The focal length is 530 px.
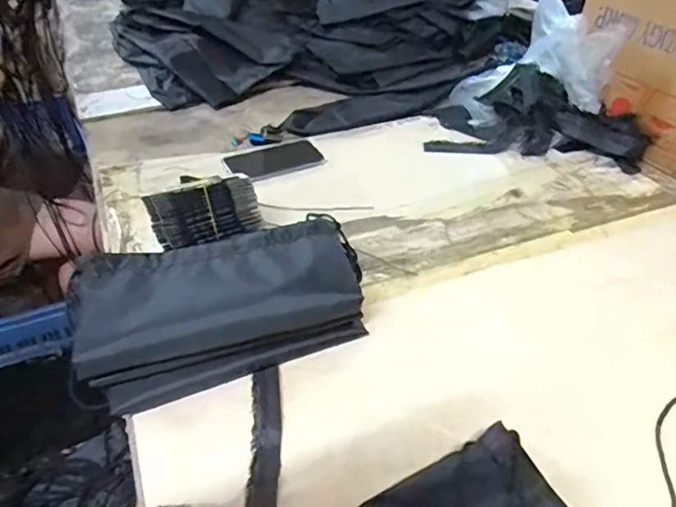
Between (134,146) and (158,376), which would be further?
(134,146)

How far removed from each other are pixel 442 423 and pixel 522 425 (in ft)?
0.240

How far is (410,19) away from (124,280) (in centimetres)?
82.2

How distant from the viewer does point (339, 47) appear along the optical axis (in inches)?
42.79

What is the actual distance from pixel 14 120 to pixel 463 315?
0.962 metres

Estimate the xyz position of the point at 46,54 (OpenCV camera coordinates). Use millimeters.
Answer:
(-526, -359, 934)

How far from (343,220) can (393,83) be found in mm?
469

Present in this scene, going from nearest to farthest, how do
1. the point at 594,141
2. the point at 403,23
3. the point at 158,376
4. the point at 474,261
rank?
the point at 158,376
the point at 474,261
the point at 594,141
the point at 403,23

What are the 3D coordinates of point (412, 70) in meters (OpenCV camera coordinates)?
(0.147, -0.367, 1.080)

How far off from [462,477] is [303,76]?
81.3 centimetres

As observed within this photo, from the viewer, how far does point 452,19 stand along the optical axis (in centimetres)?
108.3

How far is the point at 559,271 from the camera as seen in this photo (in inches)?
26.37

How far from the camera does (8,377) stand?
3.829 feet

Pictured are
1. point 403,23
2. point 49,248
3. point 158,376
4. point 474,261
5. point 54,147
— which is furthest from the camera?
point 54,147

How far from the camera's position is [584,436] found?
0.498 meters

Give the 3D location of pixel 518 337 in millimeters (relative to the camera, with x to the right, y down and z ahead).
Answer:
(190, 89, 577)

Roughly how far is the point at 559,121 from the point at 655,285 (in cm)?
30.5

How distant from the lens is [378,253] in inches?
27.07

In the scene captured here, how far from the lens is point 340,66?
1065mm

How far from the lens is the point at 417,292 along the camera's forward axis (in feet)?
2.038

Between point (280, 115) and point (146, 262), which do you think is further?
point (280, 115)

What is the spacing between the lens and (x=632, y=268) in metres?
0.691

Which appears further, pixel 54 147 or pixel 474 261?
pixel 54 147
